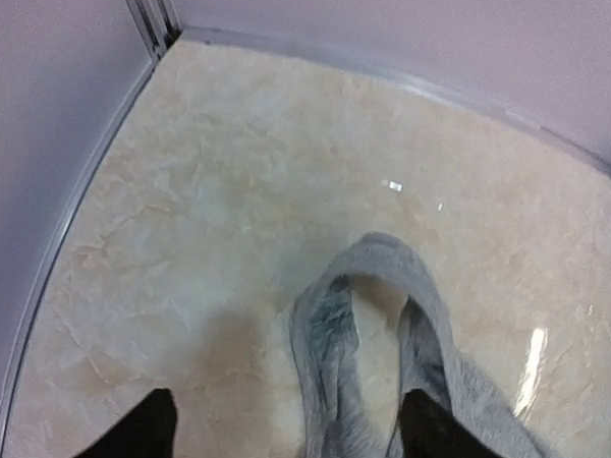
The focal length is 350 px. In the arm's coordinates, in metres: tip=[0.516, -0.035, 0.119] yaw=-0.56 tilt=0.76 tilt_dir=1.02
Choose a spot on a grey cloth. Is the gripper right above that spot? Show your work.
Grey cloth: pixel (344, 450)
Going straight down, the gripper lands at: (288, 376)
Gap right in the image ≈ 0.035 m
Gap up in the image ≈ -0.049 m
Image right, in the arm's axes = (cos(yaw), sin(yaw)) = (cos(-0.56), sin(-0.56)) = (0.847, -0.531)
Image up, in the arm's axes = (-sin(yaw), cos(yaw)) = (0.531, 0.847)
Move = gap right × image right + gap up × image up = 0.035 × (0.847, -0.531) + (-0.049) × (0.531, 0.847) = (0.004, -0.060) m
Target = tip + move = (0.516, -0.035) + (0.004, -0.060) = (0.520, -0.095) m
Length of the move = √(0.004² + (-0.060)²) = 0.060 m
Lined up (within 0.02 m)? 0.060 ≥ 0.02, so no
